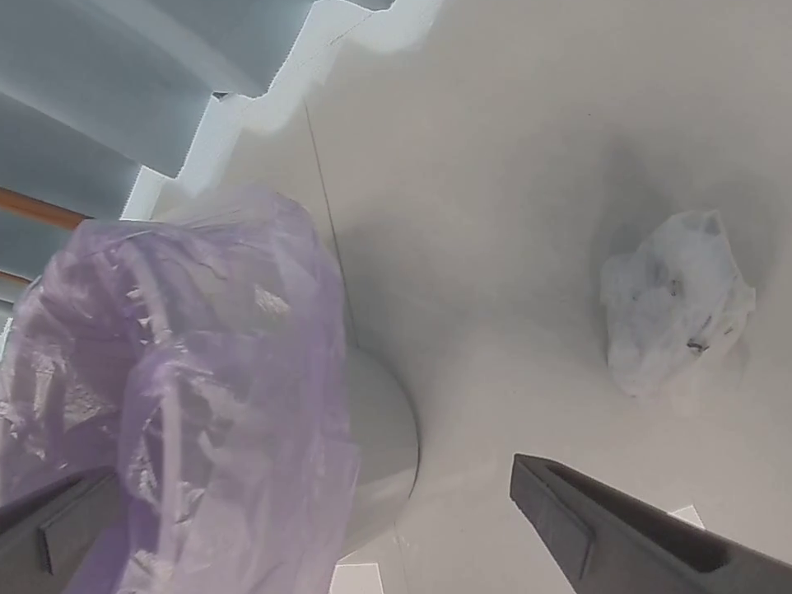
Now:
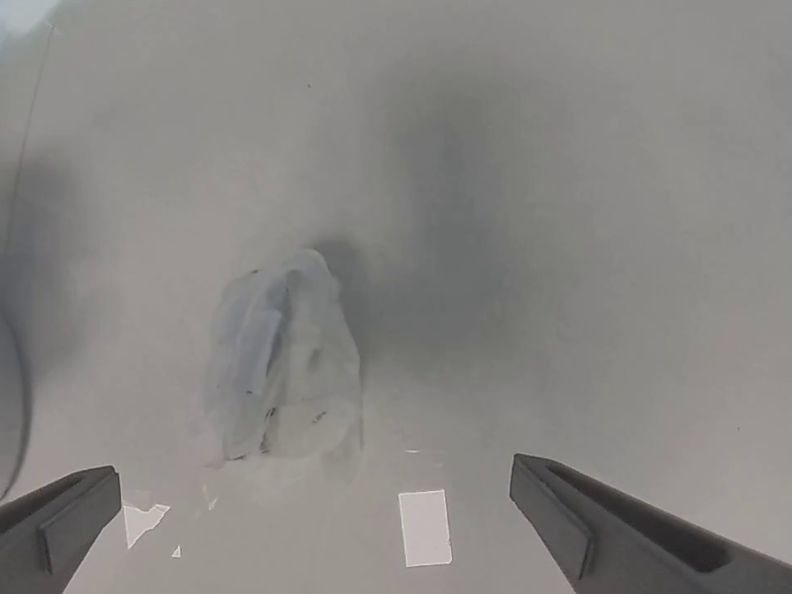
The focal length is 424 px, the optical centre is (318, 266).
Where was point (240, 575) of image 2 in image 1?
[661, 491]
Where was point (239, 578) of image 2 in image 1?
[659, 495]
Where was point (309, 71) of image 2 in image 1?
[584, 103]
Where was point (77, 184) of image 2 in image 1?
[411, 231]
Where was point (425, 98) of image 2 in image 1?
[680, 102]
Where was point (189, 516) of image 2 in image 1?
[607, 457]
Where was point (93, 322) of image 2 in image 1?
[472, 331]
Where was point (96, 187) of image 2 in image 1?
[433, 228]
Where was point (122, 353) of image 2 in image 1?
[511, 347]
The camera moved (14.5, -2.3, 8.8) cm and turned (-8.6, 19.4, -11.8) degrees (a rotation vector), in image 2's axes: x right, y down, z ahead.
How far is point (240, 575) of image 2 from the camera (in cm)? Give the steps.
Match in image 1: (661, 491)
Lens distortion: too large to triangulate
Depth ≈ 19.1 cm
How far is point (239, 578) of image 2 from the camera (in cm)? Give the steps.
Match in image 1: (659, 495)
Lens distortion: too large to triangulate
Depth ≈ 19.0 cm
